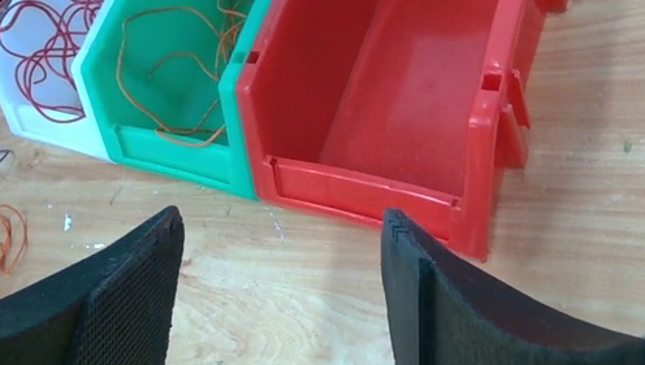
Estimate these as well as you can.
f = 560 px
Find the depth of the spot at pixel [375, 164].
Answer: 302 mm
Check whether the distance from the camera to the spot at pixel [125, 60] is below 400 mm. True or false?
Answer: True
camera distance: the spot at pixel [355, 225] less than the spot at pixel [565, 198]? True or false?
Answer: False
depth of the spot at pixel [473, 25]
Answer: 307 mm
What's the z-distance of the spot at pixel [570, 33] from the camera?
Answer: 283 mm
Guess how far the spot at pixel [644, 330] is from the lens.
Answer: 227 mm
